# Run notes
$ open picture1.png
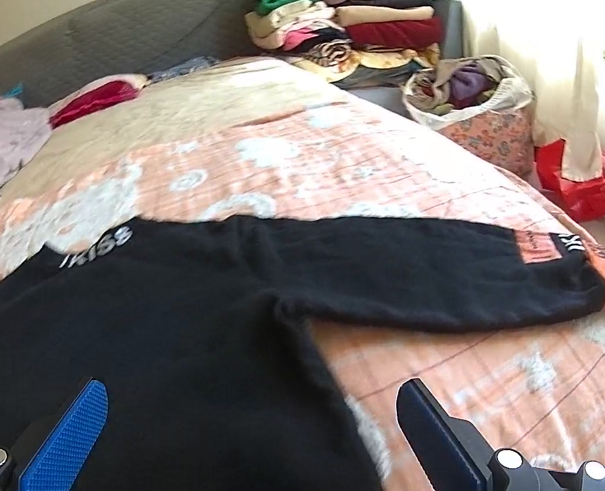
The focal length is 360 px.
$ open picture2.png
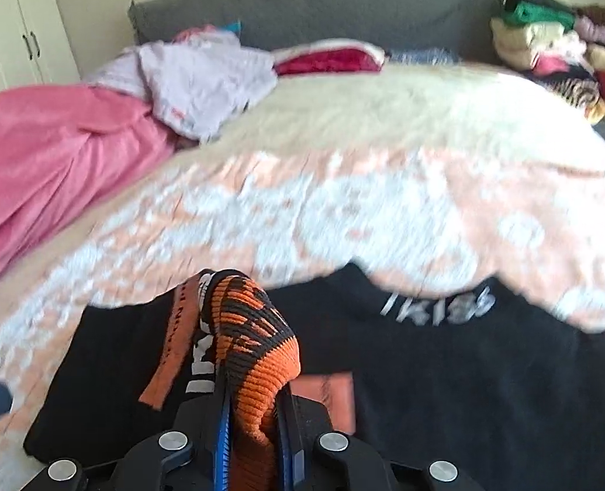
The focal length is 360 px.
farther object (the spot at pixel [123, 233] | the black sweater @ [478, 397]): spot at pixel [123, 233]
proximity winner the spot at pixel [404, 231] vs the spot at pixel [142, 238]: spot at pixel [404, 231]
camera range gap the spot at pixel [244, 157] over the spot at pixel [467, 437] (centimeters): 39
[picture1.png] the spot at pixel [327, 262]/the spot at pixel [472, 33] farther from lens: spot at pixel [472, 33]
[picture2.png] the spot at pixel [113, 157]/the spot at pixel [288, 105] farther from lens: spot at pixel [288, 105]
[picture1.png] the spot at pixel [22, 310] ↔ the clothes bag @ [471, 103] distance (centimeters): 152
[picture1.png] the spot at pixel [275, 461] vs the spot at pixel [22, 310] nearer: spot at pixel [275, 461]
